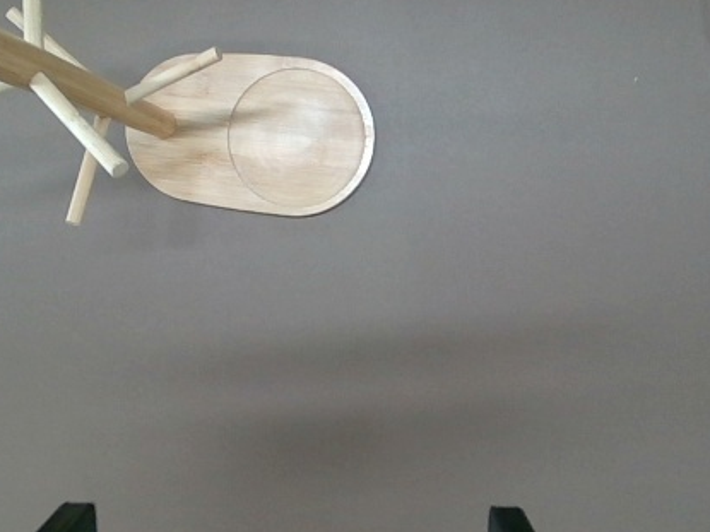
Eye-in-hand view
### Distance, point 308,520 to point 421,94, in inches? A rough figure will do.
16 in

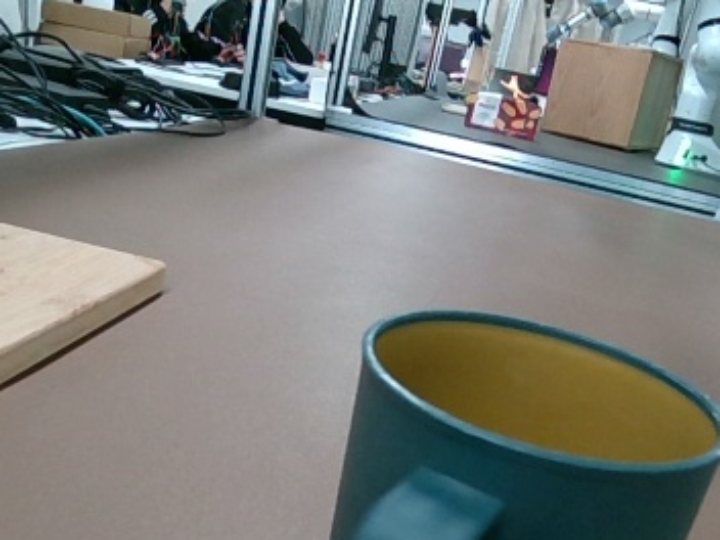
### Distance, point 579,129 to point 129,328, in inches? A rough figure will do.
99 in

